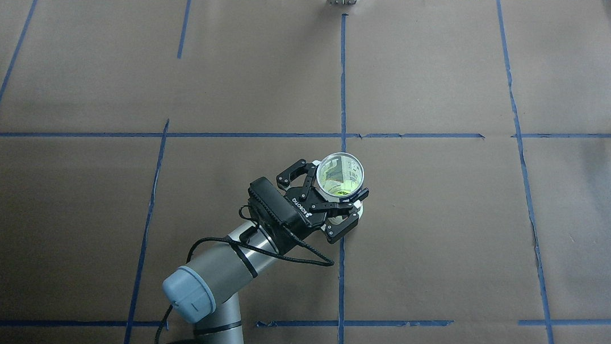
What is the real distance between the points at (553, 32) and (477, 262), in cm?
63.5
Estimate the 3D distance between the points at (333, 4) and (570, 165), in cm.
69.4
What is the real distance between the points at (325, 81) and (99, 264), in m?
0.616
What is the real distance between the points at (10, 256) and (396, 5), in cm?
102.8
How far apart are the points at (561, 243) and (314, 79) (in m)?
0.649
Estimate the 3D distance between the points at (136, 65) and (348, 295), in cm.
74.6
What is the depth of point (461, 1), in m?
1.036
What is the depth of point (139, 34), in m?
0.988
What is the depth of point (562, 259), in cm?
80.0
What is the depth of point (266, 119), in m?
0.909
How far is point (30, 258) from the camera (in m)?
0.791
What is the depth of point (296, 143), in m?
0.891
